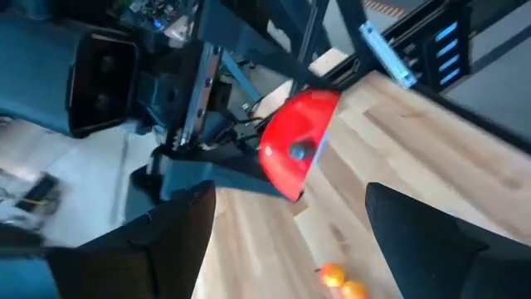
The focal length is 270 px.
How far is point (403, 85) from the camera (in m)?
0.52
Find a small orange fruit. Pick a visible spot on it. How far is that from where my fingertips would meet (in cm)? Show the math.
Where the fingertips would meet: at (292, 198), depth: about 11.0 cm
Small orange fruit: at (333, 273), depth: about 35.9 cm
Ahead = object depth - fingertip depth = 35.9 - 11.0 = 24.9 cm
Right of the fingertips: about 7.8 cm
Down from the fingertips: about 14.4 cm
Distance = sqrt(ahead^2 + right^2 + down^2) = sqrt(24.9^2 + 7.8^2 + 14.4^2) = 29.8 cm
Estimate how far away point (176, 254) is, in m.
0.07
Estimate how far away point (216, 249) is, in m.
0.52
